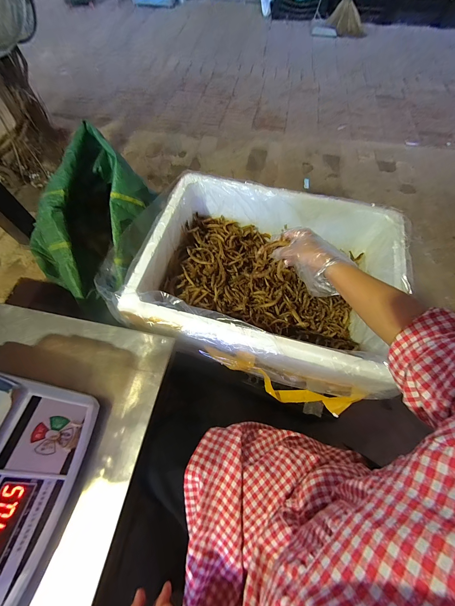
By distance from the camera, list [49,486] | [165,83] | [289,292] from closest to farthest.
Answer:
[49,486], [289,292], [165,83]

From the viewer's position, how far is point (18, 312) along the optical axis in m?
0.500

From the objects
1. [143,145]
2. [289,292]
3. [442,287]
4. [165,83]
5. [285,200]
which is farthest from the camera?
[165,83]

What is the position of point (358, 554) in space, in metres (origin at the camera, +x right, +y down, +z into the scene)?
(0.098, 0.188, 0.183)

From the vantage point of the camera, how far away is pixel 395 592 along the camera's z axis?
15.6 cm

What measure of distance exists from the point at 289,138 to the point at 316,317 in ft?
5.611

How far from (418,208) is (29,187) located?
2349 millimetres

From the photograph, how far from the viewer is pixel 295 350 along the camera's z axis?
47.4cm

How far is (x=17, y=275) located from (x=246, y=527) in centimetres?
142.8

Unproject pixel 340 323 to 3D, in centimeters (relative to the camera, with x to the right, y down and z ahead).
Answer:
(32.9, 5.9, 71.3)

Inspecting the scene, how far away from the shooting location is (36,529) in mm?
320

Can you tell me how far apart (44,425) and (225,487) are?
28.4 cm

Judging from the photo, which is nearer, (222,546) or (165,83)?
(222,546)

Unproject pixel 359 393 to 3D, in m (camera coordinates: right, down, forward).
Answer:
(0.280, 0.192, 0.518)

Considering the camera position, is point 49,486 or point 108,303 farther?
point 108,303

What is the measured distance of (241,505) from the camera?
378 millimetres

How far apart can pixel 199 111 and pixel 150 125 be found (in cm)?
39.9

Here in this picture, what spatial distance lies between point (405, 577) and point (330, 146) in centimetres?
205.8

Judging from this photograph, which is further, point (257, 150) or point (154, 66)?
point (154, 66)

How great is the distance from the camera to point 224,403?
86.4 cm

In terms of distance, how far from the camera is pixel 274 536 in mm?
327

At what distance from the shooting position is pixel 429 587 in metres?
0.147

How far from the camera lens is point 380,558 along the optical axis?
0.171m
